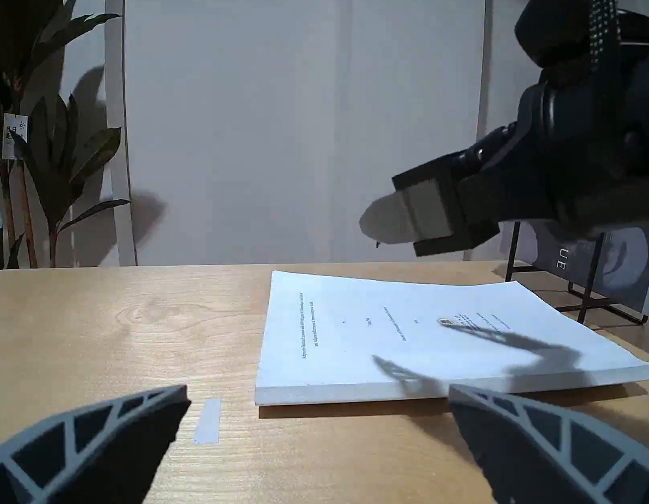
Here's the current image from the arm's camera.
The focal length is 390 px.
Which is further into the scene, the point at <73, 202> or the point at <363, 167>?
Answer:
the point at <363, 167>
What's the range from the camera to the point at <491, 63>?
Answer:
158cm
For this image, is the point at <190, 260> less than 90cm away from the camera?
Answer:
nope
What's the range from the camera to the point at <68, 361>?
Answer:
29cm
